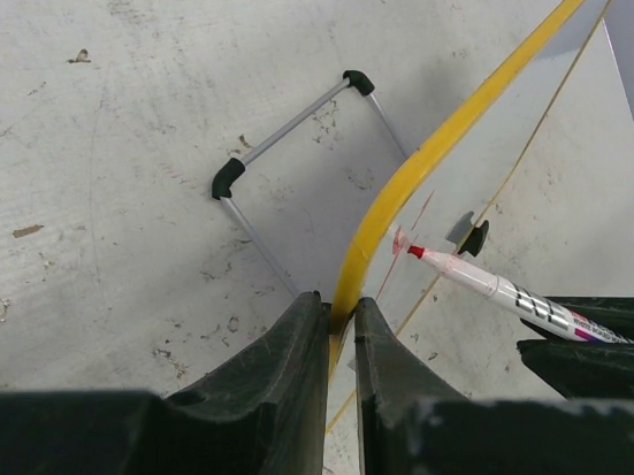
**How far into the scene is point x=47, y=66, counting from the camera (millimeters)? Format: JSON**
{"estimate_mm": 253}

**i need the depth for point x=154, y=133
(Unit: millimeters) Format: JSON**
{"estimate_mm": 278}

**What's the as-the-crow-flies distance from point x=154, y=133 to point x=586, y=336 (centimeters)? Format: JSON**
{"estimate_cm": 23.3}

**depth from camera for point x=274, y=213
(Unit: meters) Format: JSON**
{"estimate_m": 0.314}

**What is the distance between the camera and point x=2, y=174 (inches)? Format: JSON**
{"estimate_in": 9.3}

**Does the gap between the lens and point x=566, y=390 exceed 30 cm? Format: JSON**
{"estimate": false}

